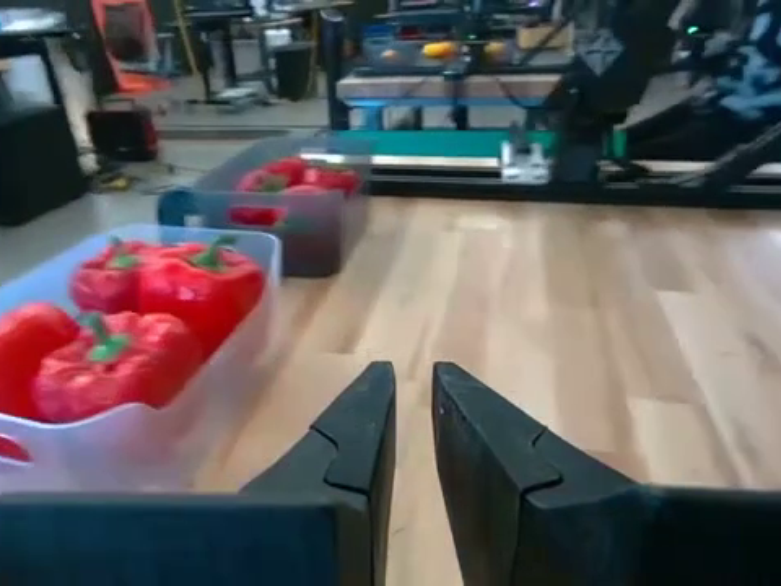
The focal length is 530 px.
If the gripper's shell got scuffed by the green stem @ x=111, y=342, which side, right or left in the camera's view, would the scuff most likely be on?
Left

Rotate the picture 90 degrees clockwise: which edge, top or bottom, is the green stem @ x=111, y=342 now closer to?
Top

